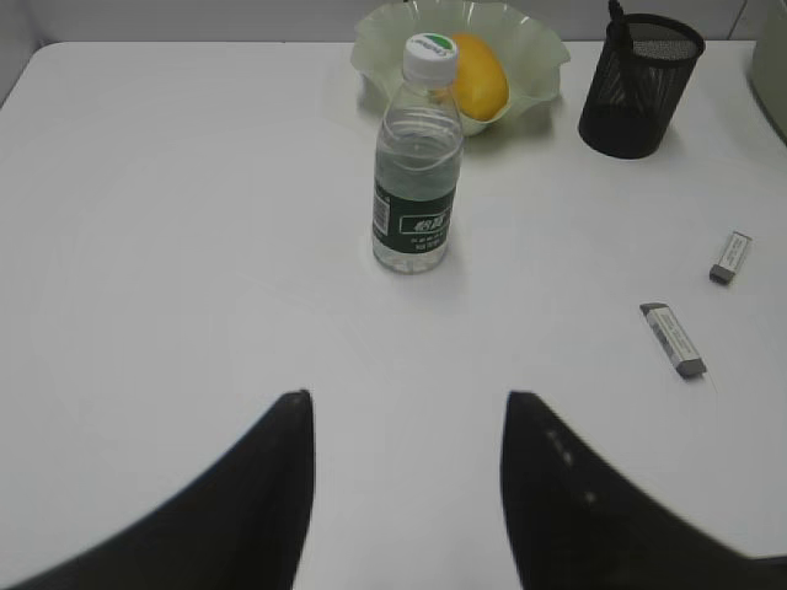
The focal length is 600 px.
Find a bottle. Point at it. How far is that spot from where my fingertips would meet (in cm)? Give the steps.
Where the fingertips would meet: pixel (407, 451), depth: about 12.0 cm
Bottle: pixel (417, 160), depth: about 38.4 cm
Ahead = object depth - fingertip depth = 38.4 - 12.0 = 26.4 cm
Right of the fingertips: about 1.2 cm
Down from the fingertips: about -10.7 cm
Total distance = sqrt(ahead^2 + right^2 + down^2) = sqrt(26.4^2 + 1.2^2 + (-10.7)^2) = 28.5 cm
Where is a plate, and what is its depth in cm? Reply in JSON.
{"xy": [535, 57], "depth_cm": 60.9}
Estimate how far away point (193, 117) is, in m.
0.574
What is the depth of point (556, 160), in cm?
56.1
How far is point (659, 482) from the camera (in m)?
0.363
